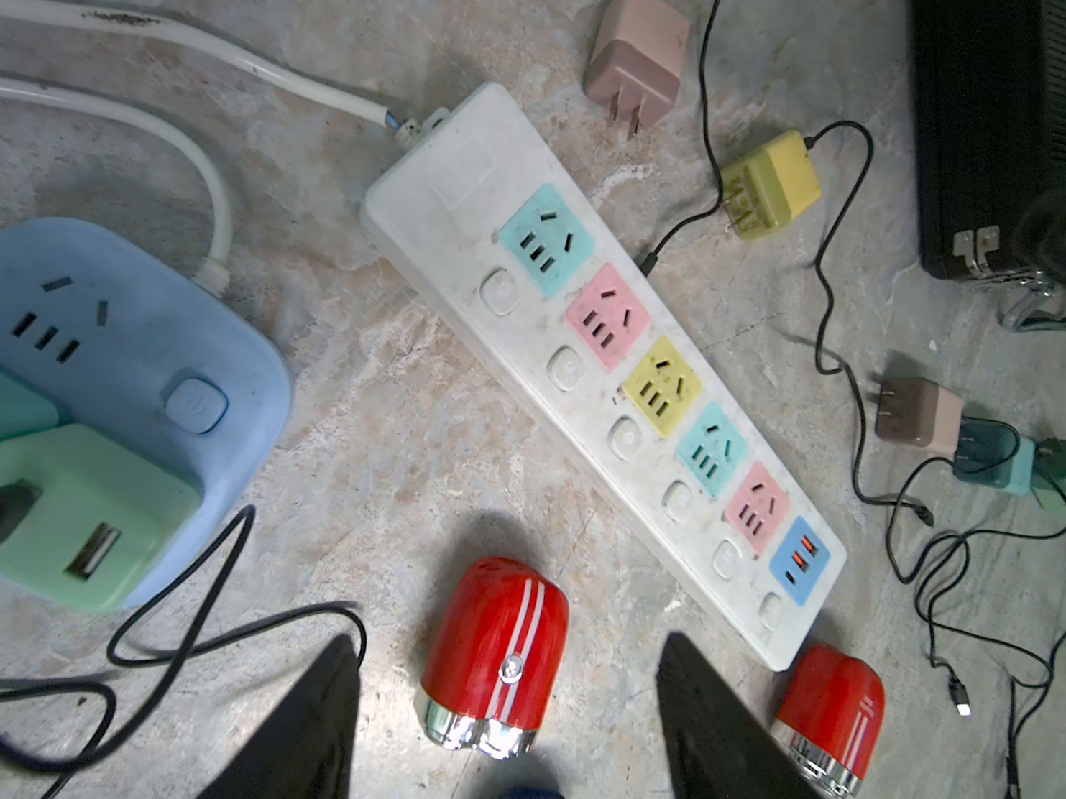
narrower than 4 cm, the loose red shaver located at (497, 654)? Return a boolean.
False
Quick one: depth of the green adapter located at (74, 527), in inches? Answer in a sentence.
Measured from the camera, the green adapter located at (74, 527) is 4.4 in away.
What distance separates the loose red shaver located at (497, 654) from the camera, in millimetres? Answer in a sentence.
The camera sees the loose red shaver located at (497, 654) at a depth of 196 mm.
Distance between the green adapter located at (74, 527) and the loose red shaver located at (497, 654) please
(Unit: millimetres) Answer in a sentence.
Going straight from the green adapter located at (74, 527) to the loose red shaver located at (497, 654) covers 147 mm.
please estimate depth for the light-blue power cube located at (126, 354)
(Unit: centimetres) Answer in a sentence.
Seen from the camera, the light-blue power cube located at (126, 354) lies at a depth of 15.5 cm.
